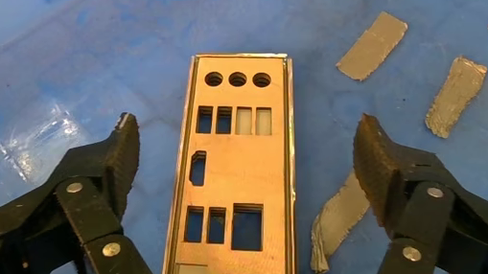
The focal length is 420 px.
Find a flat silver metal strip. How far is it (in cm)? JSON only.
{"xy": [233, 186], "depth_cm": 17.8}
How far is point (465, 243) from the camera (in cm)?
10.7
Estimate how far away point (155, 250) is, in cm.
17.7
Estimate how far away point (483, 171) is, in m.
0.181
